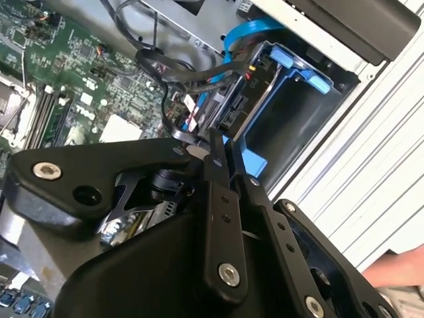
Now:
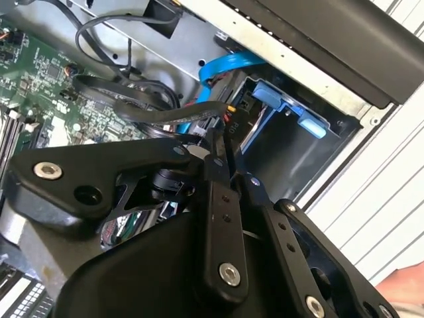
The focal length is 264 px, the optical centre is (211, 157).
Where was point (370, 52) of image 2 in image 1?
[367, 17]
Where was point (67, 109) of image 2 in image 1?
[96, 86]
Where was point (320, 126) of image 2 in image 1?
[325, 83]
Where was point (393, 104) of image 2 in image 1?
[385, 61]
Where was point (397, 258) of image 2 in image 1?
[393, 235]
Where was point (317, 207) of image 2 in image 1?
[321, 183]
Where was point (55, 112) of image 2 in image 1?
[84, 88]
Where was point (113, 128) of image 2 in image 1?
[136, 104]
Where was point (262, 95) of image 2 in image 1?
[277, 56]
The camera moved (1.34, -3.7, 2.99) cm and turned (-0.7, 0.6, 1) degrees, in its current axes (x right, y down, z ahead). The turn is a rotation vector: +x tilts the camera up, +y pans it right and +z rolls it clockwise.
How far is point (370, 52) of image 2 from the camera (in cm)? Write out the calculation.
In image 1: (367, 17)
Lens distortion: small
Without the rotation = (367, 17) rotated by (0.7, -0.6, -1) degrees = (362, 11)
Parallax in y = 11 - 52 = -41 px
Pixels from centre = 11 - 157 = -146 px
Depth = (focal length * move down - pixels from centre * move ahead) / parallax = (264 * (-3.7) - (-146) * 2.99) / (-41) = (-976.8 - (-436.54)) / (-41) = -540.26 / (-41) = 13.2 cm
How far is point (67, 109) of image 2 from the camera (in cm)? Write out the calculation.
In image 1: (96, 86)
Lens distortion: small
Without the rotation = (96, 86) rotated by (0.7, -0.6, -1) degrees = (91, 84)
Parallax in y = 84 - 109 = -25 px
Pixels from centre = 84 - 157 = -73 px
Depth = (focal length * move down - pixels from centre * move ahead) / parallax = (264 * (-3.7) - (-73) * 2.99) / (-25) = (-976.8 - (-218.27)) / (-25) = -758.53 / (-25) = 30.3 cm
